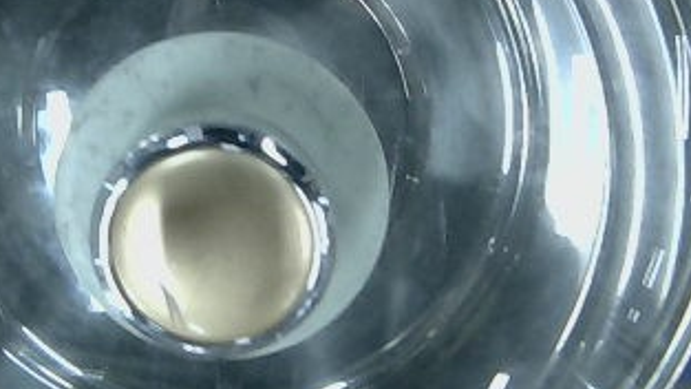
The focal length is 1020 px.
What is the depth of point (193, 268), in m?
0.18
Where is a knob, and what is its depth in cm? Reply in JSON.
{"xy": [213, 250], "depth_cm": 18.3}
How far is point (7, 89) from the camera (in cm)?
32.4
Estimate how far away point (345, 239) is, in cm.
20.3
